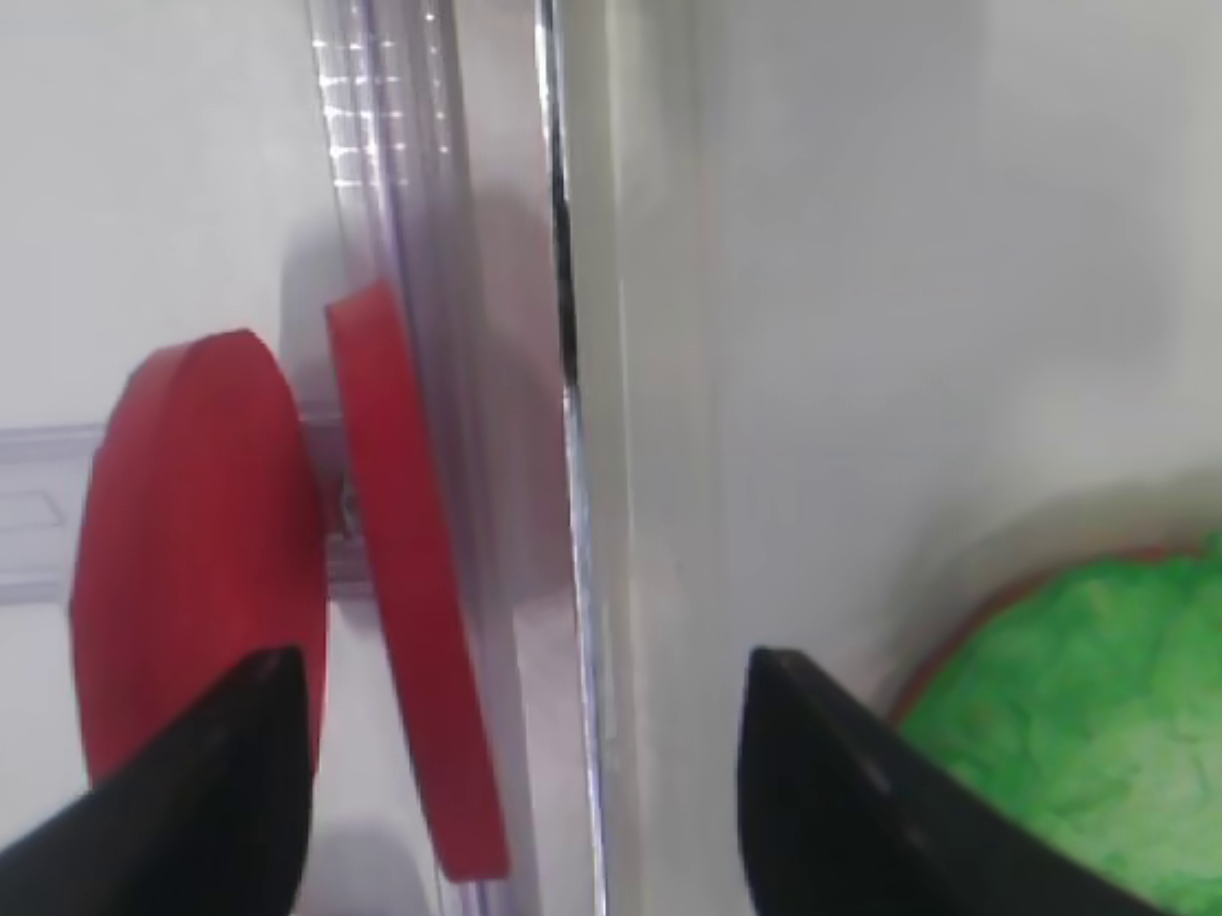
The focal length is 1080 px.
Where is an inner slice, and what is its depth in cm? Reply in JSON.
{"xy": [419, 602], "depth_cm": 11.2}
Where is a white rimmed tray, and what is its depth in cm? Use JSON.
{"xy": [738, 293], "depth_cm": 18.1}
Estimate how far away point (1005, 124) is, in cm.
16.9
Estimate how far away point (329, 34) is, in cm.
16.7
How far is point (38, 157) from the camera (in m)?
0.18
